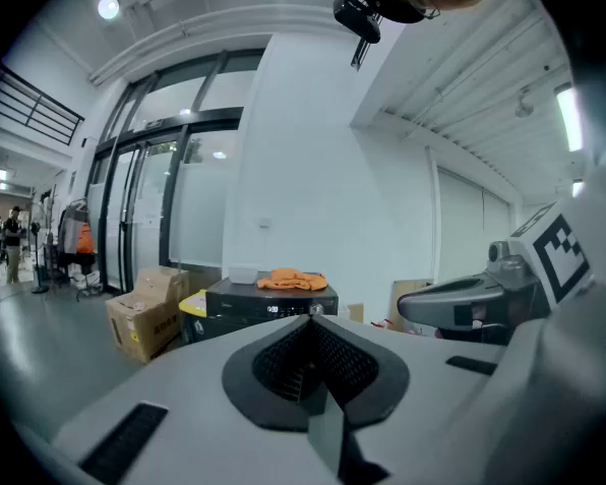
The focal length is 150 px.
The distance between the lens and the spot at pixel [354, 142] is 141.0 cm.
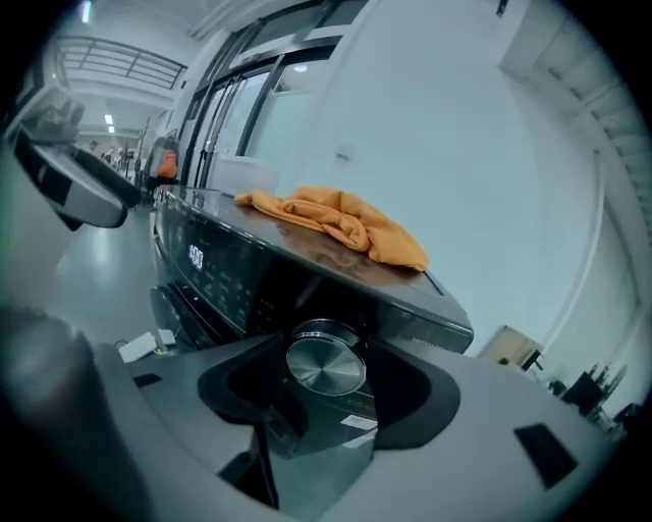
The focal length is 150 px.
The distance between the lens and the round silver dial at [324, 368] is 9.7 cm.
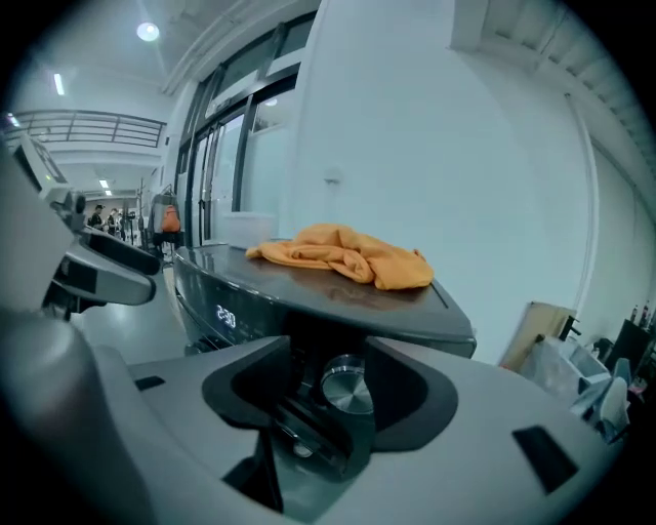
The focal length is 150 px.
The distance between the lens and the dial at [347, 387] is 11.5 cm.
